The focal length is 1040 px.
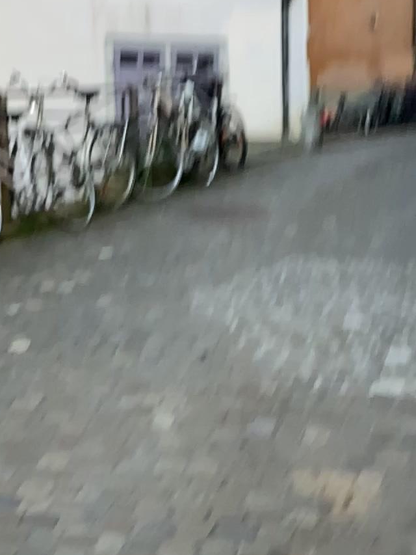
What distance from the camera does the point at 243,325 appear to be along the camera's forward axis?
4929mm

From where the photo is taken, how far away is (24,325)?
5014 millimetres

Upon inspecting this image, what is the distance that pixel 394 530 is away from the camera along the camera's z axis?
2.94 meters

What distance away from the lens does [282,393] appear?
4.04m

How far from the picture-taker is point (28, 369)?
14.3 feet

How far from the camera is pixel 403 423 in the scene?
3.72m

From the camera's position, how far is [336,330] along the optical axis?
4.82 metres
